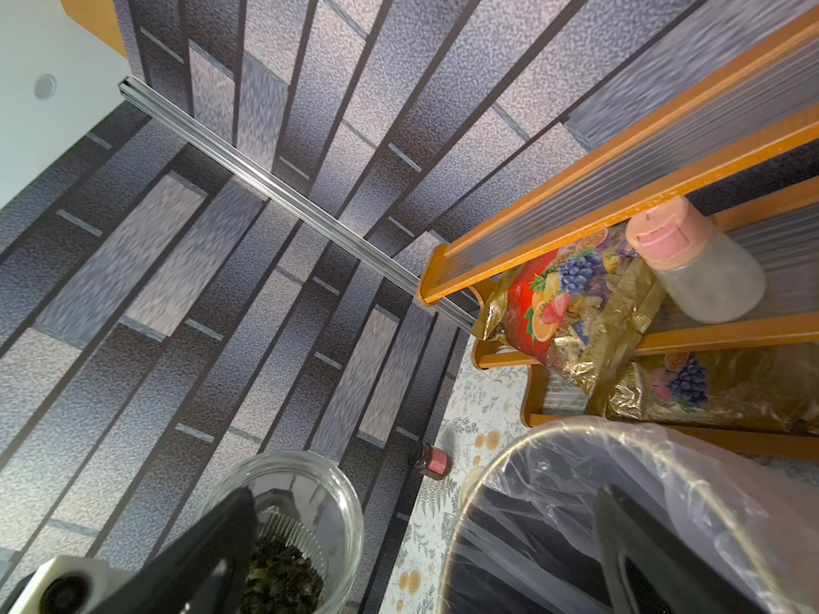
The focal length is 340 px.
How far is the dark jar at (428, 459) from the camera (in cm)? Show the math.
Actual span ≈ 9.4 cm
Opposite edges: (410, 452), (450, 469)
Span in the image = sqrt((450 - 410)^2 + (469 - 452)^2) = 43 px
Distance from the camera = focal length * actual span / span in the image = 340 * 9.4 / 43 = 74.3 cm
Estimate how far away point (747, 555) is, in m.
0.145
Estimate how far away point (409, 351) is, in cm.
93.3
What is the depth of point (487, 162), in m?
0.567
